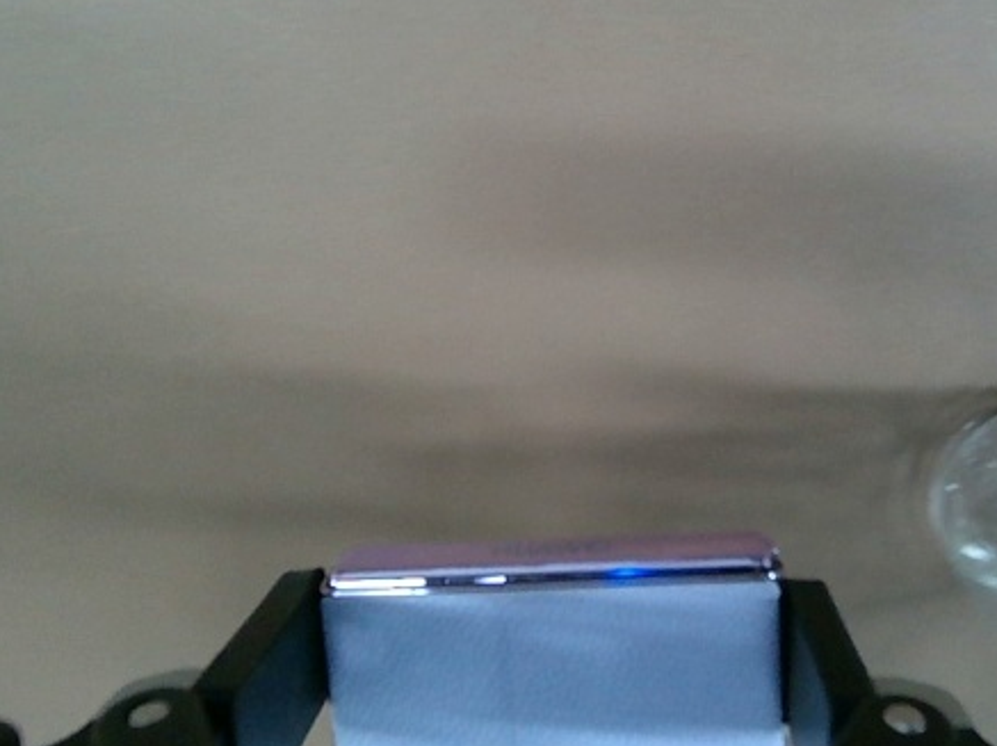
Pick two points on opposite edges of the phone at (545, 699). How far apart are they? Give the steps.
Actual size ≈ 7.2 cm
Edges: (331, 699), (783, 699)
Apparent size = 783 - 331 = 452 px
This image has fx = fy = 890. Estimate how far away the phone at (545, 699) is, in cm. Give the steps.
Distance from the camera = focal length * actual size / apparent size = 890 * 7.2 / 452 = 14.2 cm
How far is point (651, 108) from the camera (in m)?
0.217
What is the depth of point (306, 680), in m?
0.141
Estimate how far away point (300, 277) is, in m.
0.221
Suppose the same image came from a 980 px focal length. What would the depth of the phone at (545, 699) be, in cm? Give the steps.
Distance from the camera = focal length * actual size / apparent size = 980 * 7.2 / 452 = 15.6 cm
